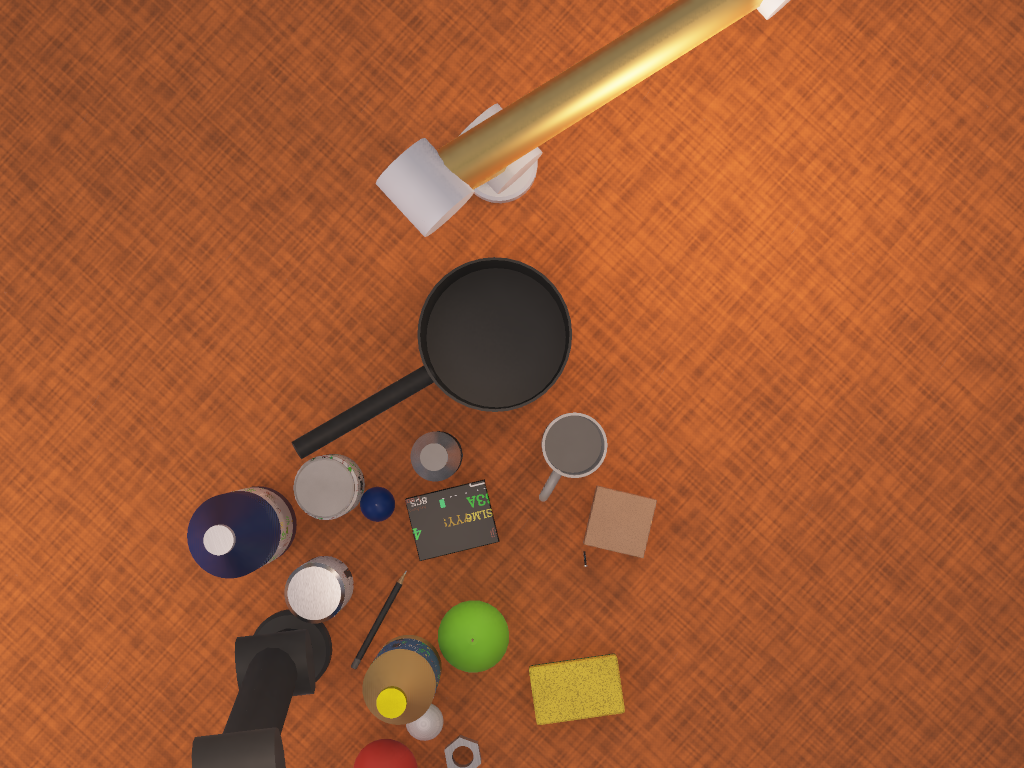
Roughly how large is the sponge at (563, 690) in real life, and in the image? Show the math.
Real size ≈ 9.9 cm
Opposite edges: (533, 695), (620, 682)
Size in pixels = √((620 − 533)² + (695 − 682)²) = 88 px
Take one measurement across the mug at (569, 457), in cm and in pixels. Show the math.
Real size ≈ 6.7 cm
Opposite edges: (544, 456), (603, 459)
Size in pixels = √((603 − 544)² + (459 − 456)²) = 59 px
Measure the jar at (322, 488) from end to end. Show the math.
Real size ≈ 8.0 cm
Opposite edges: (297, 501), (360, 470)
Size in pixels = √((360 − 297)² + (501 − 470)²) = 70 px
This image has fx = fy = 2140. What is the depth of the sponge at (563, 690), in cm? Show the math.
Depth = focal length × real size / size in pixels = 2140 × 9.9 / 88 = 240.8 cm
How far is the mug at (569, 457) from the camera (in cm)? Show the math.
Depth = focal length × real size / size in pixels = 2140 × 6.7 / 59 = 243.0 cm
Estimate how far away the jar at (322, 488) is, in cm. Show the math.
Depth = focal length × real size / size in pixels = 2140 × 8.0 / 70 = 244.6 cm
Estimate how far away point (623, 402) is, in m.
2.44
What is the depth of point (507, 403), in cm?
243.3
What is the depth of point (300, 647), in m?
2.24
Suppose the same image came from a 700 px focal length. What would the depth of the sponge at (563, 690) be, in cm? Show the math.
Depth = focal length × real size / size in pixels = 700 × 9.9 / 88 = 78.8 cm
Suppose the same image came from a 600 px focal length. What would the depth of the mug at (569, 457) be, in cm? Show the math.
Depth = focal length × real size / size in pixels = 600 × 6.7 / 59 = 68.1 cm
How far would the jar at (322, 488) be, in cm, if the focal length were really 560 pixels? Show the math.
Depth = focal length × real size / size in pixels = 560 × 8.0 / 70 = 64.0 cm
